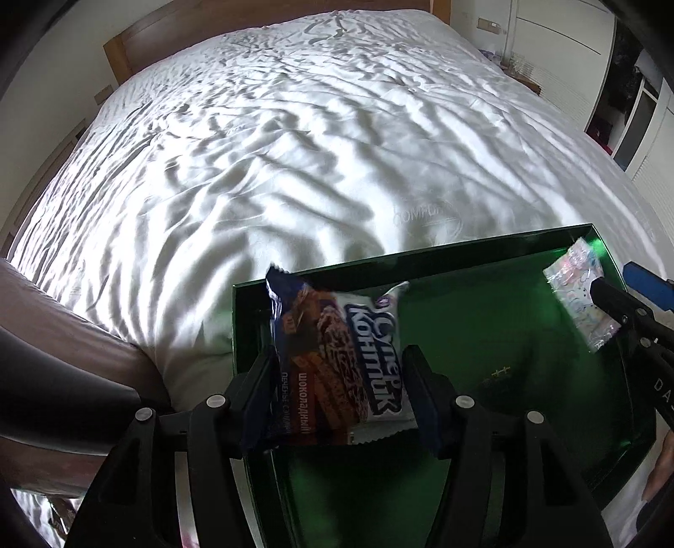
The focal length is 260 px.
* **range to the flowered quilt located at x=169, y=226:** not in frame
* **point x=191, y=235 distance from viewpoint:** 19 cm
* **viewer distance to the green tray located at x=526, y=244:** 15 cm
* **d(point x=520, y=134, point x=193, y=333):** 43 cm
